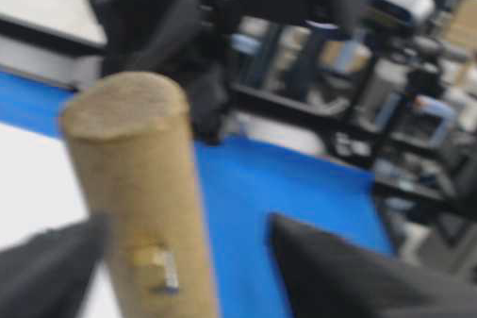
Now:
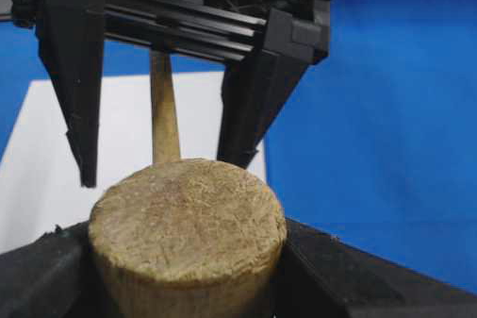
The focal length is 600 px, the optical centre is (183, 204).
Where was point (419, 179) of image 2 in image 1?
[258, 286]
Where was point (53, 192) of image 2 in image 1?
out of view
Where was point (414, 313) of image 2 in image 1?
on the gripper
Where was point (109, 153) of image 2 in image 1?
[19, 192]
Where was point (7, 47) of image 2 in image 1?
out of view
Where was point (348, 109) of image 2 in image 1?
[218, 221]
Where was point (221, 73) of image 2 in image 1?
hidden
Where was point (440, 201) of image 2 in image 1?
[269, 306]
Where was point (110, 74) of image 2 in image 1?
[36, 131]
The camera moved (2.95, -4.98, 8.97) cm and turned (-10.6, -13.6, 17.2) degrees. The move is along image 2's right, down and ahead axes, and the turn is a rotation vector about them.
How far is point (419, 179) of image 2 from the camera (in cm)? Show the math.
In image 1: (258, 286)
Lens distortion: small
Without the rotation = (258, 286) rotated by (10.6, 13.6, -17.2) degrees = (413, 128)
Disparity in y = 128 - 179 = -51 px
Pixels from centre = 128 - 204 = -76 px
Depth = (focal length * move down - pixels from centre * move ahead) / disparity = (600 * (-4.98) - (-76) * 8.97) / (-51) = (-2988 - (-681.72)) / (-51) = -2306.28 / (-51) = 45.2 cm
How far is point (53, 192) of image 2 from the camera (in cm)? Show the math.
In image 1: out of view, so can't triangulate
Depth ≈ 47.9 cm
